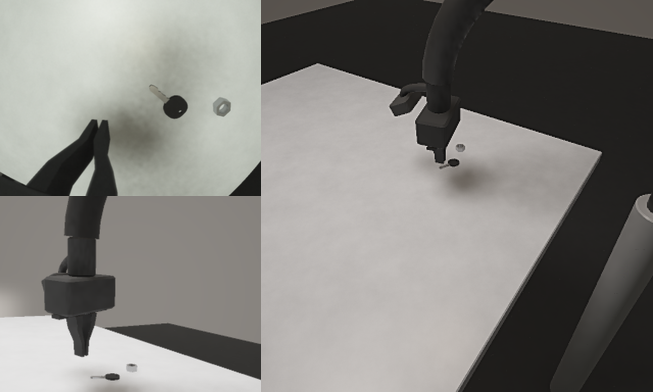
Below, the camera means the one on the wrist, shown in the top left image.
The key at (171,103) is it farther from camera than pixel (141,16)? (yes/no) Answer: yes
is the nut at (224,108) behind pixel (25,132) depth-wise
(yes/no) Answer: no
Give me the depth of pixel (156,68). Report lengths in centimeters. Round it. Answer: 15cm
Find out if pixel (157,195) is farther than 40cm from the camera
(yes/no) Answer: no
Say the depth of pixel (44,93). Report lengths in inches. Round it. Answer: 6in
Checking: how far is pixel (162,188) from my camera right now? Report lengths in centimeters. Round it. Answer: 23cm
